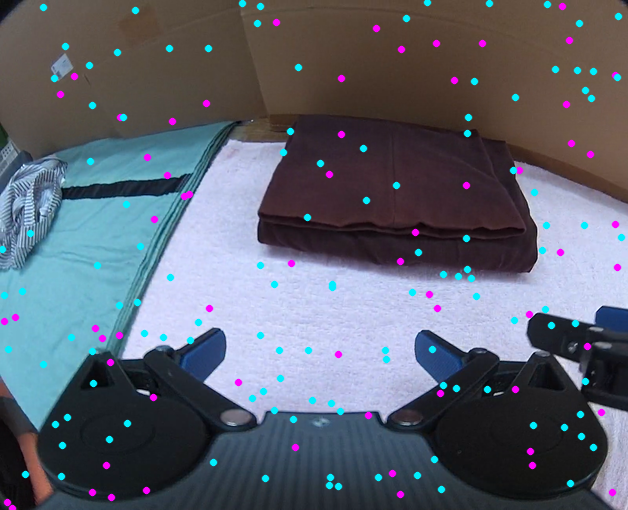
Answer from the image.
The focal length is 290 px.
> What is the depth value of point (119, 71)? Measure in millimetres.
The camera is 302 mm from point (119, 71).
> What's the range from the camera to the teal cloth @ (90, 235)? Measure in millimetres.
293 mm from the camera.
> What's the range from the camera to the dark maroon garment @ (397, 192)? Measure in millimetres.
I'd say 215 mm.
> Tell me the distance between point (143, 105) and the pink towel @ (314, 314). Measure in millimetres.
439 mm or so.
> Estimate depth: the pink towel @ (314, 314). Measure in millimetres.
About 209 mm.
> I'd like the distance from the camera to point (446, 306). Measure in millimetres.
About 203 mm from the camera.
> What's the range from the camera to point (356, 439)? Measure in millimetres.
Depth: 54 mm.
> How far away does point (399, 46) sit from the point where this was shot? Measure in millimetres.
About 214 mm from the camera.
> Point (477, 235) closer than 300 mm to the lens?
yes
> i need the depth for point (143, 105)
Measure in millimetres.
Its depth is about 361 mm.
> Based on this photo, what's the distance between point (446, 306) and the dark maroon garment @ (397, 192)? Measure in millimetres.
My estimate is 93 mm.
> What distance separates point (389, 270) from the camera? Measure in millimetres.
Depth: 223 mm.
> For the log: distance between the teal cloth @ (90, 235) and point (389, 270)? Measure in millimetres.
The distance is about 364 mm.
